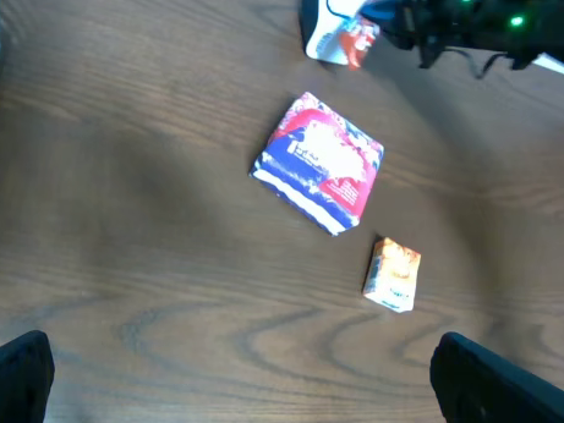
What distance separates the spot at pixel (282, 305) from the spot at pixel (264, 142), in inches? Around 7.9in
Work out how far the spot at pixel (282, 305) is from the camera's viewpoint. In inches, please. Around 17.2in
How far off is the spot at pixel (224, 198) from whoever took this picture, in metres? Around 0.449m
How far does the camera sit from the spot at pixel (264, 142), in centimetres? Around 50.0cm
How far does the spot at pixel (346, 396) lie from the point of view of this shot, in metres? Around 0.435m
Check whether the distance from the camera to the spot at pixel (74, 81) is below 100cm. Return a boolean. True
